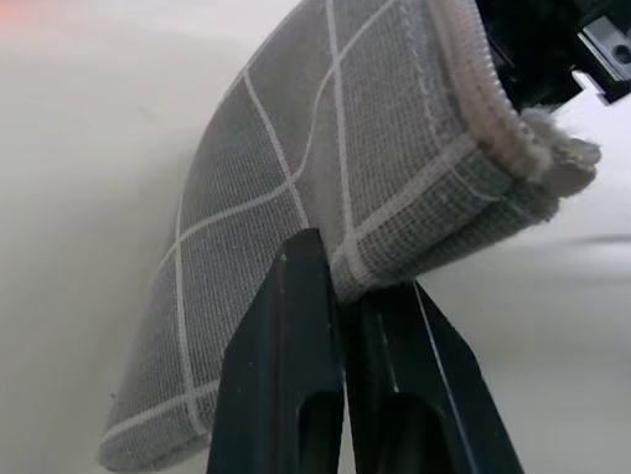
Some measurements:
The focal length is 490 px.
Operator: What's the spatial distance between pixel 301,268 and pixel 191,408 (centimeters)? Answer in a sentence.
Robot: It's about 4.2 centimetres.
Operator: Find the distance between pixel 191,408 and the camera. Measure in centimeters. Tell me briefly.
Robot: About 9.3 centimetres from the camera.
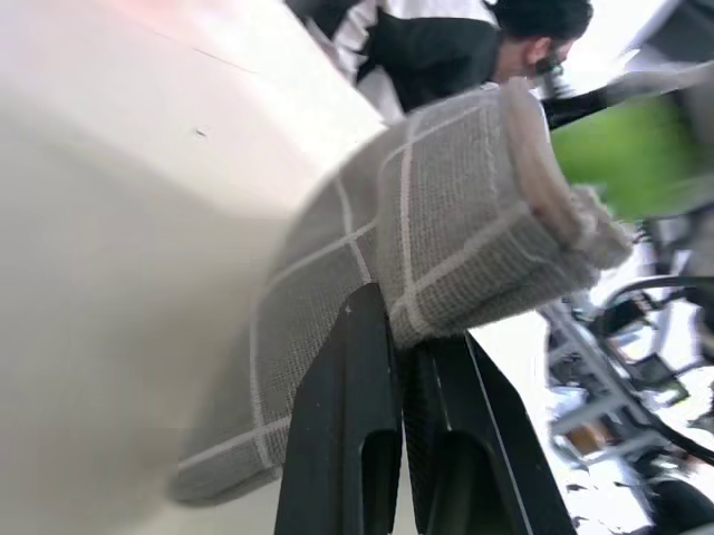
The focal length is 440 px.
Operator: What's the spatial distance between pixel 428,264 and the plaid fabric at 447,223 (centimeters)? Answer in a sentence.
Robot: It's about 0.8 centimetres.
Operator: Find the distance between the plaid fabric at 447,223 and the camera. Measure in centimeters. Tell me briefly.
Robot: About 7.1 centimetres from the camera.
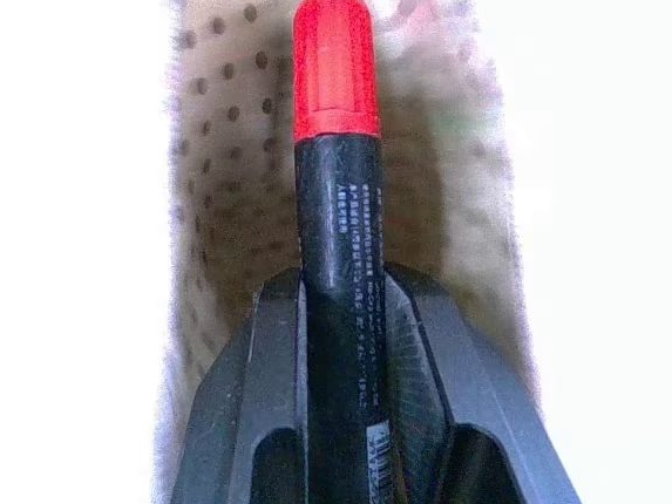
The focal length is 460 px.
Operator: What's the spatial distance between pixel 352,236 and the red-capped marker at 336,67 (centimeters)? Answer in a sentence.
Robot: It's about 3.3 centimetres.
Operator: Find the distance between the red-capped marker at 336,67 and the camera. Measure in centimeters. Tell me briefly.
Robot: About 8.8 centimetres from the camera.
